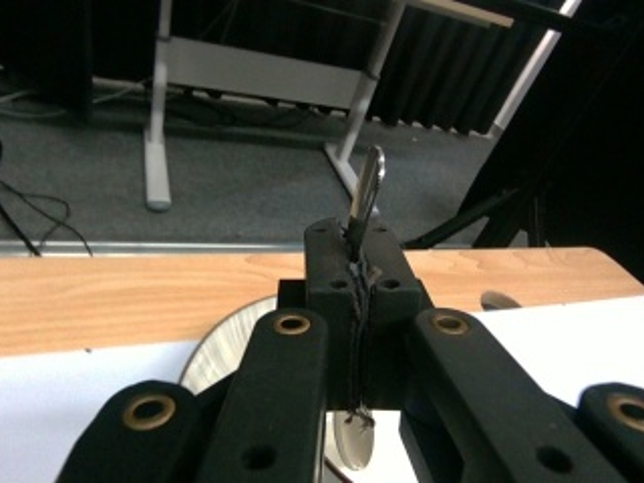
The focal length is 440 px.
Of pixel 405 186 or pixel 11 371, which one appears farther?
pixel 405 186

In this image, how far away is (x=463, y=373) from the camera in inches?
2.46

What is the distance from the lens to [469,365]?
2.54 inches

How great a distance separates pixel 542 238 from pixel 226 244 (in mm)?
1026

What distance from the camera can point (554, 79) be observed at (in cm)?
130.9

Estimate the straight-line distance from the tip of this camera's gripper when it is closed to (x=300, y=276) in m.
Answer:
0.253

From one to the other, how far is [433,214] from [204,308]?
1.600 m

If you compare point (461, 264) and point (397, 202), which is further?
point (397, 202)

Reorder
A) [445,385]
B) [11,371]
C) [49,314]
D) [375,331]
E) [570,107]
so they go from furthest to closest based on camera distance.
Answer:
[570,107], [49,314], [11,371], [375,331], [445,385]

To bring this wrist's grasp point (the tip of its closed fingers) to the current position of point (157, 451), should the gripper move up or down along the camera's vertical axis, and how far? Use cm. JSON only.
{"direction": "down", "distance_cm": 1.7}

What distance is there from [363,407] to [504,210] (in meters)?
1.563

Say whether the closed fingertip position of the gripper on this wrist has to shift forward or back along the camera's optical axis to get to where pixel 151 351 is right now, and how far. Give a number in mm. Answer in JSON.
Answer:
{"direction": "forward", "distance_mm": 133}

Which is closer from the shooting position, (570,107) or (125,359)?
(125,359)

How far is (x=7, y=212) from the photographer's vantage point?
1114 millimetres

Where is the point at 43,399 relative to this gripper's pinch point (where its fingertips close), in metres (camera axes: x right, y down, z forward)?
(-0.143, 0.071, 0.095)

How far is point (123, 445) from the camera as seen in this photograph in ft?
0.165

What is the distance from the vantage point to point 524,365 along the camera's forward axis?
0.337 m

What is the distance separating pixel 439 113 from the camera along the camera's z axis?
8.151 feet

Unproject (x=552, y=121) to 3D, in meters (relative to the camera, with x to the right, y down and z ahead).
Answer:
(0.703, -0.366, 1.359)

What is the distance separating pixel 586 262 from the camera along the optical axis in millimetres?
541

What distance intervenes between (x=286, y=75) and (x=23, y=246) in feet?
3.314

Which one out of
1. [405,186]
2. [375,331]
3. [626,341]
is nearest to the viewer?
[375,331]

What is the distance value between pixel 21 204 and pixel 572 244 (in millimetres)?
1608

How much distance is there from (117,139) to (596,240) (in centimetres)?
157.9

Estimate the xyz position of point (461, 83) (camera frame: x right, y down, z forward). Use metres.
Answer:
(0.759, -0.860, 2.403)

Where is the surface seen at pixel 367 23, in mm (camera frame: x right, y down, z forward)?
(174, -845, 1694)

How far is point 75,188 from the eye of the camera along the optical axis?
4.161 ft
